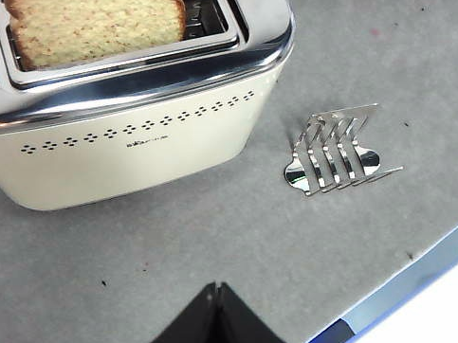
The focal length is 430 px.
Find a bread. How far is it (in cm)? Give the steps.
Pixel: (64, 22)
Edge pixels: (10, 26), (184, 26)
Size in pixels = 184 - 10 = 174 px
True size ≈ 11.0 cm
Distance from the camera = focal length × true size / size in pixels = 430 × 11.0 / 174 = 27.2 cm
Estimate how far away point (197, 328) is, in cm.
9.9
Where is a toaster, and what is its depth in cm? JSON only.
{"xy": [80, 133], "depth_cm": 28.0}
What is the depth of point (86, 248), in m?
0.411
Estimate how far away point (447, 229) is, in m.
0.480
